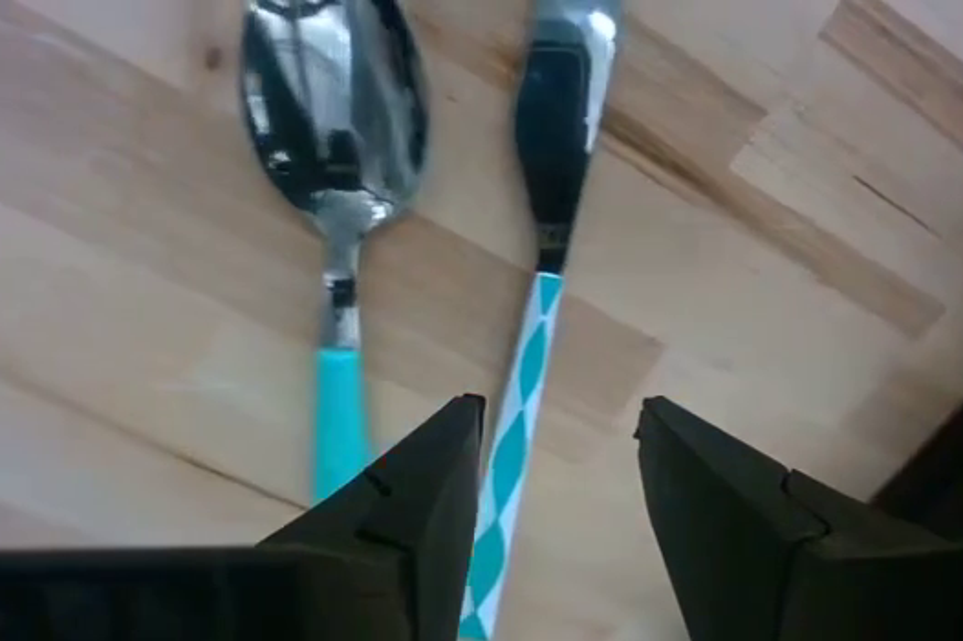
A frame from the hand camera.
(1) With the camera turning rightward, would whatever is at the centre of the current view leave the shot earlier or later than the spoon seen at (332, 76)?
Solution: later
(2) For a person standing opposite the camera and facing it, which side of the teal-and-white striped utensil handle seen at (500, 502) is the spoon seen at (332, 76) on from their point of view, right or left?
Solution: right
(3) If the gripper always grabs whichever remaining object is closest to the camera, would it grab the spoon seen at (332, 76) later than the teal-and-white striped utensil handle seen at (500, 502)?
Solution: no
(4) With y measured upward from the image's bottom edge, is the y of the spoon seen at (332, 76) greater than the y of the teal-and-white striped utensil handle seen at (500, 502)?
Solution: yes
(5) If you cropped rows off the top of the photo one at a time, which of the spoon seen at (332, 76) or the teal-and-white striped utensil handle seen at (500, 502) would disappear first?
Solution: the spoon
